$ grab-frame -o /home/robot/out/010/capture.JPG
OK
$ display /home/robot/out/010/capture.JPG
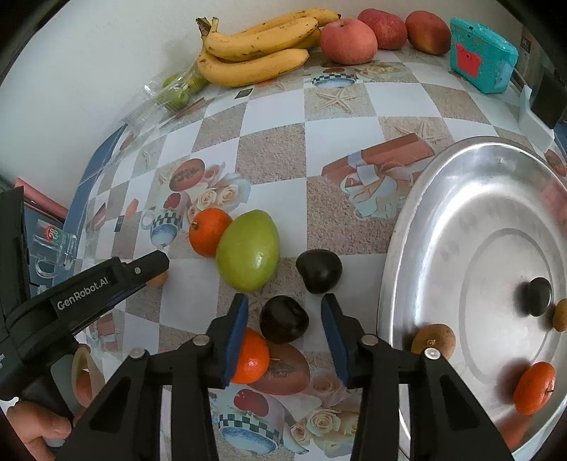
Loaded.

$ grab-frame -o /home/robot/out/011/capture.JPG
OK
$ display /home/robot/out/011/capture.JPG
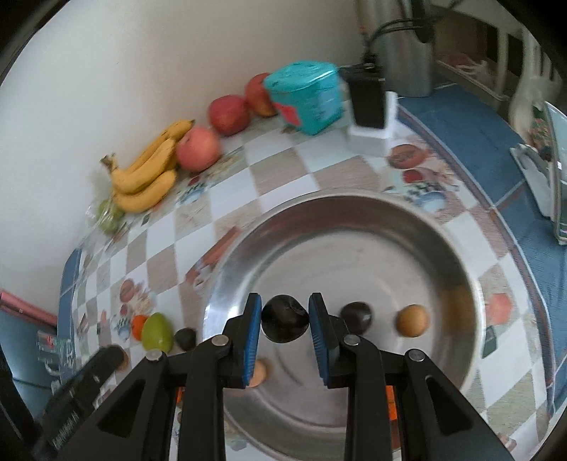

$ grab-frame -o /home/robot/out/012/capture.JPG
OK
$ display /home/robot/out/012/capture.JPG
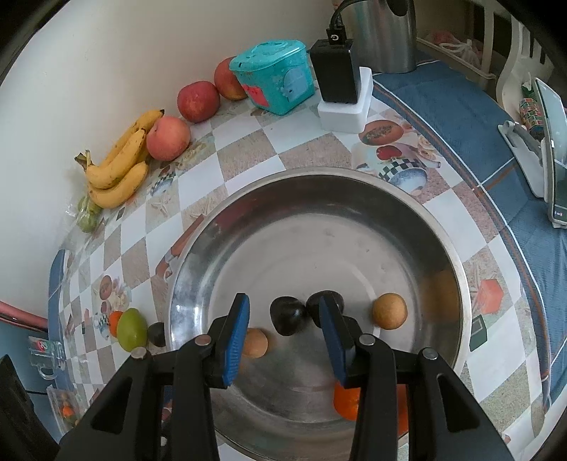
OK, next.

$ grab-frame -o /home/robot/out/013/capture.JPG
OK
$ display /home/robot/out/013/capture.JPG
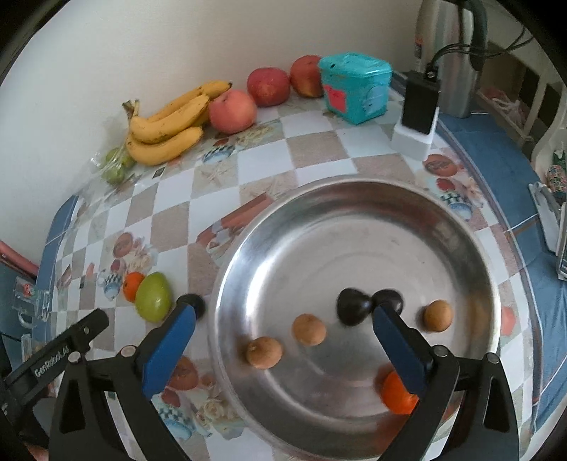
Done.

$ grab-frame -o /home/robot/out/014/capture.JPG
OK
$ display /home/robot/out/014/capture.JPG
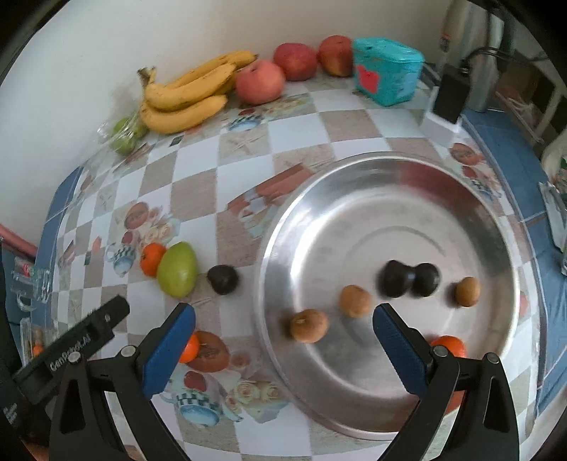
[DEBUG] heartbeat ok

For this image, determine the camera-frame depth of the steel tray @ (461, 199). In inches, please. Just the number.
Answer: 5.9
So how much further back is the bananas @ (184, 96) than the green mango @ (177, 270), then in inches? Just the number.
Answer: 2.8
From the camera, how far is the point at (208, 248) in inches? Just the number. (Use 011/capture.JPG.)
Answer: 9.8
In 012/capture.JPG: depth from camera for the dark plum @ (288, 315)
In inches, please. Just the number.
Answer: 5.6
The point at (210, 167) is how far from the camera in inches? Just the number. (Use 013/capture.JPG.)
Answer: 10.7
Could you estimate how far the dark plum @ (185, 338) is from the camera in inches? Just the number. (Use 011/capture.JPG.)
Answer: 7.6
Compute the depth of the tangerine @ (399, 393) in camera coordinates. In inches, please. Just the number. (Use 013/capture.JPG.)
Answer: 4.1
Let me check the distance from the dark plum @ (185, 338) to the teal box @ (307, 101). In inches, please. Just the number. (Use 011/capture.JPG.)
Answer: 11.8
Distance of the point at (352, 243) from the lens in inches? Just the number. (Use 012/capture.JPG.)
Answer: 6.6
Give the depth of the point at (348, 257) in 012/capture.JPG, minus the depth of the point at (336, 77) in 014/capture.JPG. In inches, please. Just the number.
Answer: -4.4
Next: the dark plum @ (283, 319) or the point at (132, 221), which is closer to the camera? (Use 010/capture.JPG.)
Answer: dark plum @ (283, 319)
